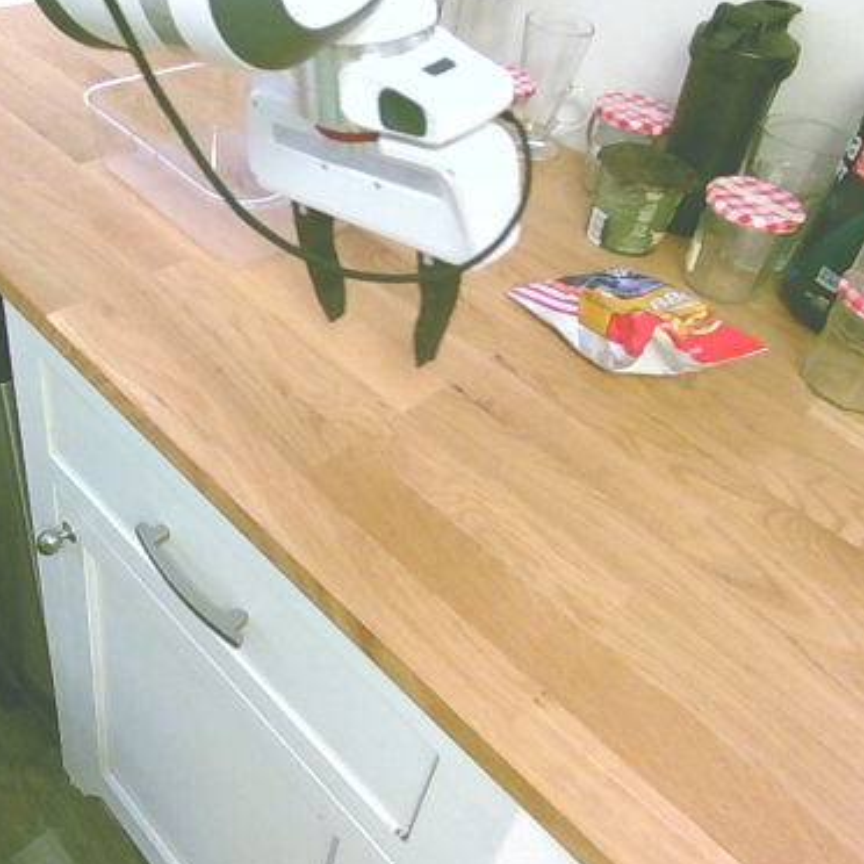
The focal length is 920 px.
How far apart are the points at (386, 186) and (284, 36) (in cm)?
15.1
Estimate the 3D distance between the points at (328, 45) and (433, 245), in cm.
14.7
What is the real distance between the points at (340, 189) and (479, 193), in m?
0.109
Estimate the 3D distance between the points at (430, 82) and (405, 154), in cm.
4.2
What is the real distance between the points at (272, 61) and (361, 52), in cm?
8.2
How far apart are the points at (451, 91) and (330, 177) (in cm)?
11.6
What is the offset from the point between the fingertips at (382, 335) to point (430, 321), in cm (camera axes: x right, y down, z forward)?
2.5, -1.0, -6.3
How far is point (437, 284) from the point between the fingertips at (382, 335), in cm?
9.2
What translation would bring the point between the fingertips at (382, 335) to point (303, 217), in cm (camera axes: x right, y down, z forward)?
-5.5, -8.1, -1.6
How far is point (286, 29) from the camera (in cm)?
40.1
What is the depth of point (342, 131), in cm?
52.5
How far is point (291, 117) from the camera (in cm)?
57.1
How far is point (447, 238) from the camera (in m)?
0.517
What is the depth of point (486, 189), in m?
0.490
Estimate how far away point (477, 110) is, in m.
0.475
